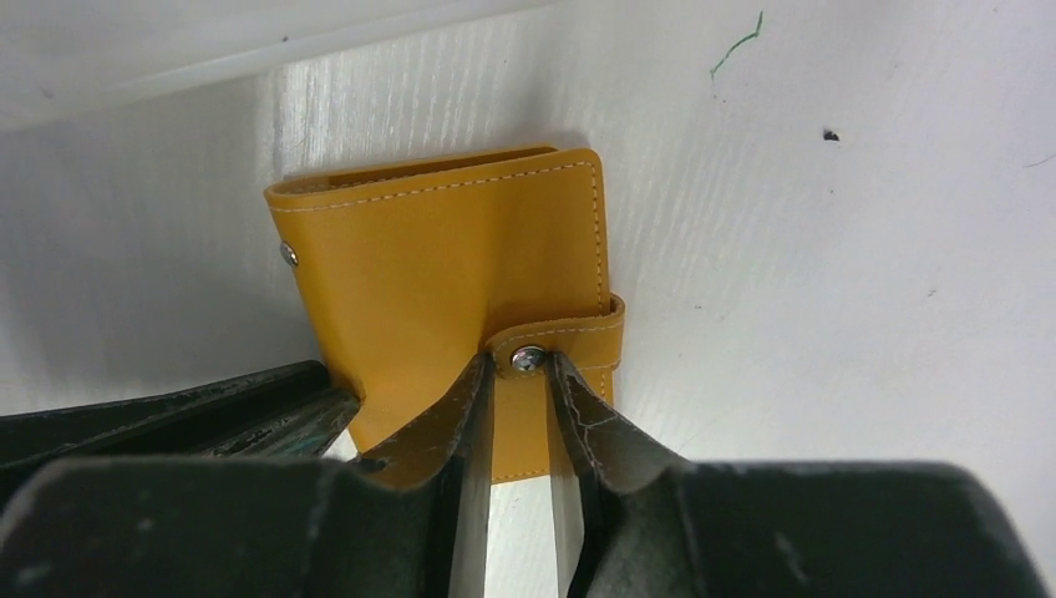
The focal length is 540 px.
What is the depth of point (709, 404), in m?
0.183
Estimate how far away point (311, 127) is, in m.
0.128
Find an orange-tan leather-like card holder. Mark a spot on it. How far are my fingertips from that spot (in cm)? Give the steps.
Where the fingertips would meet: at (519, 361), depth: about 15.0 cm
Orange-tan leather-like card holder: at (448, 246), depth: about 13.7 cm
Forward = object depth - fingertip depth = 13.7 - 15.0 = -1.3 cm
Right of the fingertips: about -1.8 cm
Down from the fingertips: about -3.1 cm
Straight-line distance = sqrt(forward^2 + right^2 + down^2) = sqrt((-1.3)^2 + (-1.8)^2 + (-3.1)^2) = 3.8 cm
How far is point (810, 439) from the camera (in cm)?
19.6
